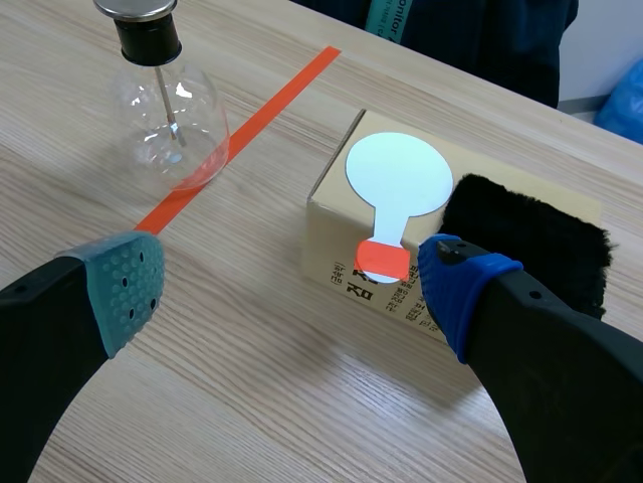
is the camera less than 30 cm away from the paddle at <399, 181>
Yes or no? -> Yes.
Let me know the depth of the surface at <40, 350>. -> 7.8 cm.
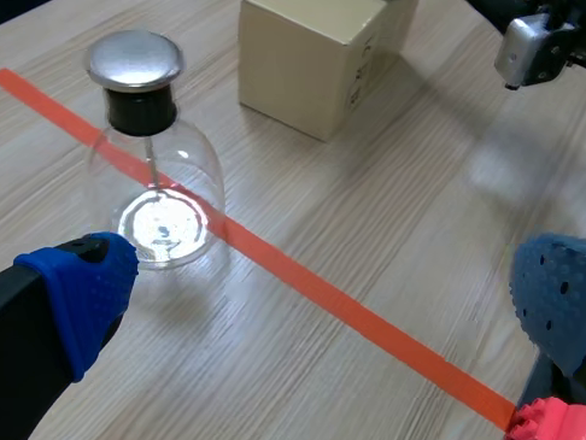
is the camera less than 16 cm away from the surface at <72, 195>
Yes or no? -> No.
Let me know the depth of the electroscope at <152, 170>. -> 28.9 cm.
